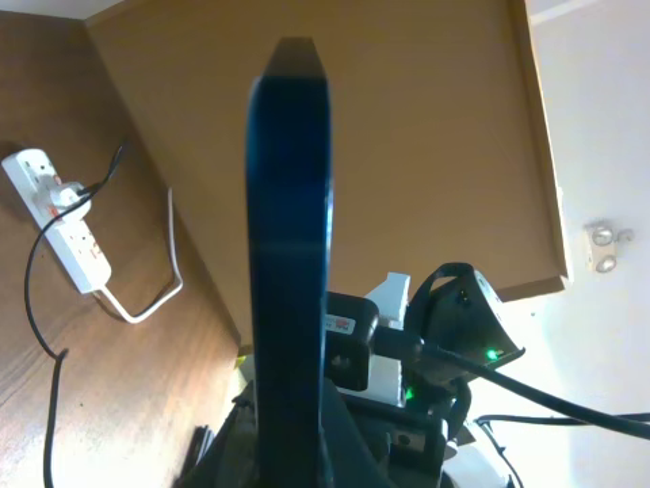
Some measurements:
Determine whether the phone at (291,244) is positioned at a distance of less than 2.6 cm from the camera.
no
Determine whether the charger at (27,305) is positioned at a distance of less than 70 cm from the camera.
yes
Determine whether the socket at (61,224) is positioned at a distance of less than 130 cm from the camera.
yes
Determine whether the spot at pixel (133,416) is positioned at a distance of less than 84 cm from the camera.
yes
Determine whether the spot at pixel (570,208) is positioned at a distance of less than 600 cm from the camera.
yes
